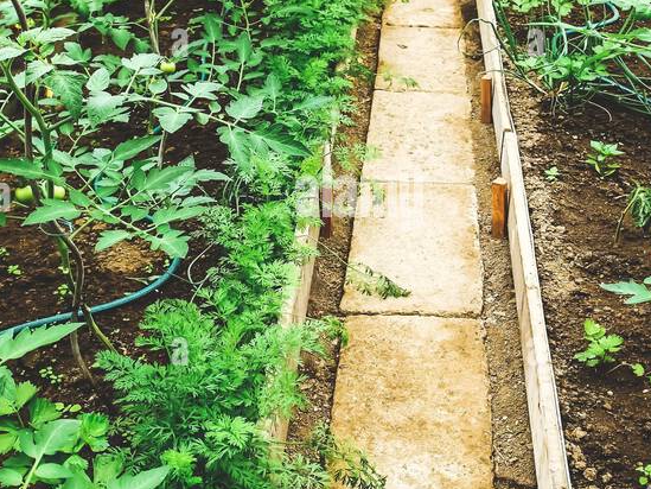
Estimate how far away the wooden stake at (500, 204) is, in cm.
404.3
